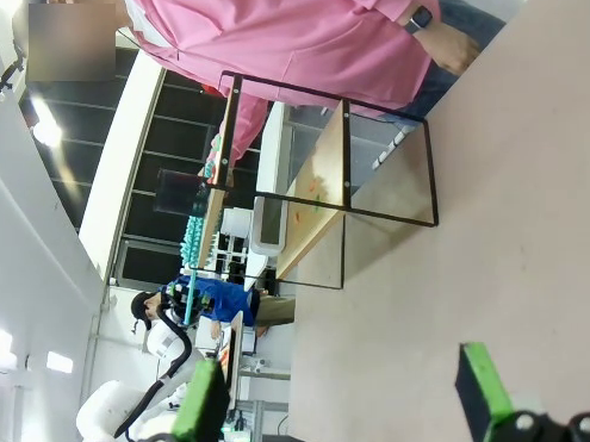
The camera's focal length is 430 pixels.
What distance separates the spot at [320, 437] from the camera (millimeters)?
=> About 940 millimeters from the camera.
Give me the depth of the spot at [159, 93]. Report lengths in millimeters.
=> Depth: 5309 millimeters.
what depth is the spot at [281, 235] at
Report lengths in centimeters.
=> I'd estimate 82.0 centimeters.
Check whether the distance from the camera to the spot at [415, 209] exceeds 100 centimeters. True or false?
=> False.
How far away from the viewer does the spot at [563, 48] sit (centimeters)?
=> 40.4 centimeters from the camera.
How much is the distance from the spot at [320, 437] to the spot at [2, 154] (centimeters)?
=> I get 247.4 centimeters.
